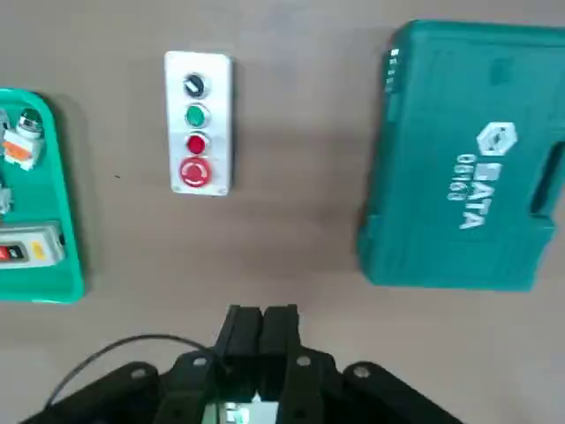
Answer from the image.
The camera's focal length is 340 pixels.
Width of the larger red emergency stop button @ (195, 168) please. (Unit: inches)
It measures about 1.4 inches.
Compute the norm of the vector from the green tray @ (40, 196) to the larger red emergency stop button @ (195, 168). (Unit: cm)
The distance is about 28.0 centimetres.
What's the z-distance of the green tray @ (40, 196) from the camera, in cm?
Somewhere near 51.3 centimetres.
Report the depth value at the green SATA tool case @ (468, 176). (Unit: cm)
Estimated at 43.2 centimetres.
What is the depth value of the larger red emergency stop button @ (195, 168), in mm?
418 millimetres from the camera.
